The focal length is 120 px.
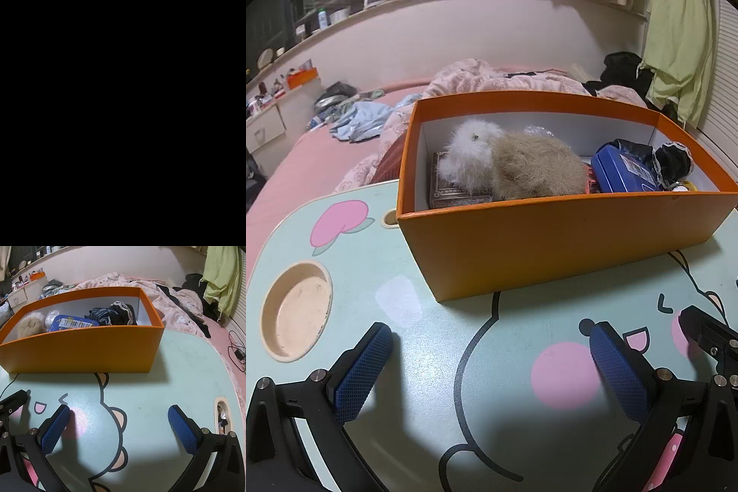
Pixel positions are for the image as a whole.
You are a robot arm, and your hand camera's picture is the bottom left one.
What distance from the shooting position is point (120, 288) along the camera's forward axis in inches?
5.89

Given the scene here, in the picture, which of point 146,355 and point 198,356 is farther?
point 198,356

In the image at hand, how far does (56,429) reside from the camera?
0.232 ft

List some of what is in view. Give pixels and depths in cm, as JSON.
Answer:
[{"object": "glossy blue tin", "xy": [74, 322], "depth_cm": 12.6}]

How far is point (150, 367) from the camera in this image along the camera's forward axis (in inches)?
5.08

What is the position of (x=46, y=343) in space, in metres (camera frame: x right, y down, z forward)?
(-0.067, -0.023, 0.086)

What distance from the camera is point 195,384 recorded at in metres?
0.127

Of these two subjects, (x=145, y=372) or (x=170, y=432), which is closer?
(x=170, y=432)

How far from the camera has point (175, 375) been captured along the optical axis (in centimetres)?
13.5

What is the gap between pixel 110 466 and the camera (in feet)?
0.245

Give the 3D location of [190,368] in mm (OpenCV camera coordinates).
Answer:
(95, -2, 143)

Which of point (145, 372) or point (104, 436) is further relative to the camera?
point (145, 372)

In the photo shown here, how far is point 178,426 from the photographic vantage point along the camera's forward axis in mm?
80

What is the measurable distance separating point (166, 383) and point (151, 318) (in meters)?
0.075

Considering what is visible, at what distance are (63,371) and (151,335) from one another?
0.108 meters

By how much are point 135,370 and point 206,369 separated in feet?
0.374

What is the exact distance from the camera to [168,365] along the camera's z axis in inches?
5.69
